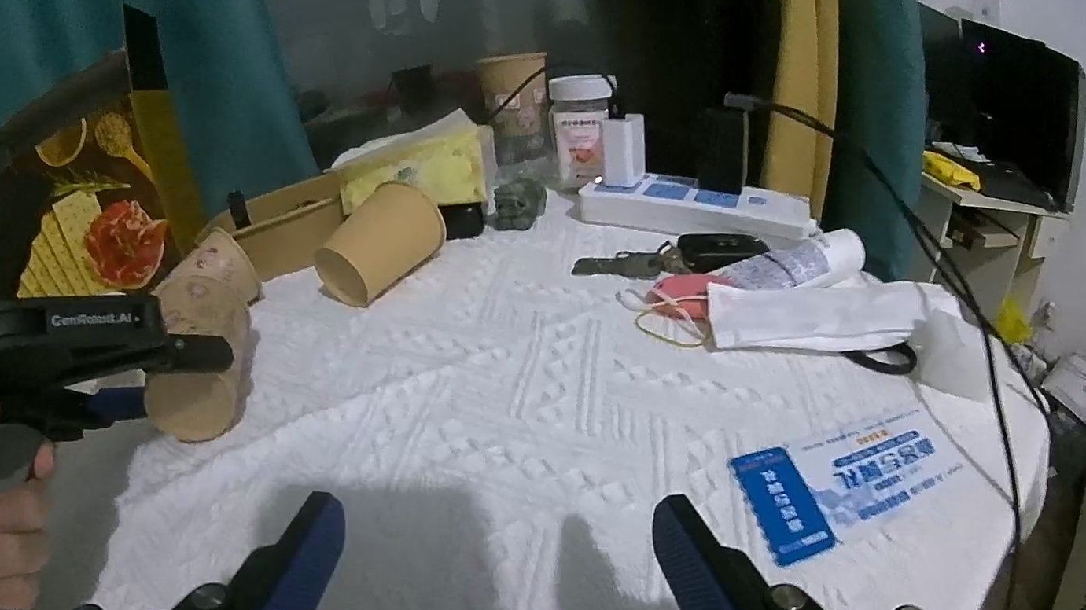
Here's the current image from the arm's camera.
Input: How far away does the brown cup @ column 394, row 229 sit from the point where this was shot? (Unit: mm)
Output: About 320 mm
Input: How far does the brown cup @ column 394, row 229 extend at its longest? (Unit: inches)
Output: About 3.9 in
